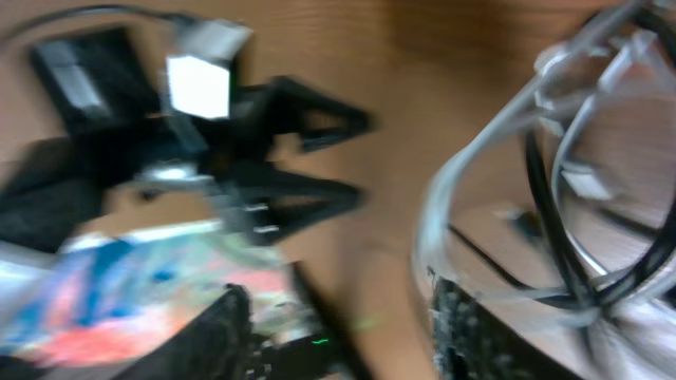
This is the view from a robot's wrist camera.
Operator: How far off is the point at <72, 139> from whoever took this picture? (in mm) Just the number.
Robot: 240
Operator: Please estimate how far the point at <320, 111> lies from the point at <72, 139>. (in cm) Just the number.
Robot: 17.7
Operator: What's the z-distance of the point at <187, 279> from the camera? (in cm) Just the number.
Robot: 100.5
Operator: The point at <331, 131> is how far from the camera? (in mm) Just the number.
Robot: 271
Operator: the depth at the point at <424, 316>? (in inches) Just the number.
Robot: 13.1
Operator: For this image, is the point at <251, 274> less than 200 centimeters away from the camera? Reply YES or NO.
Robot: YES.
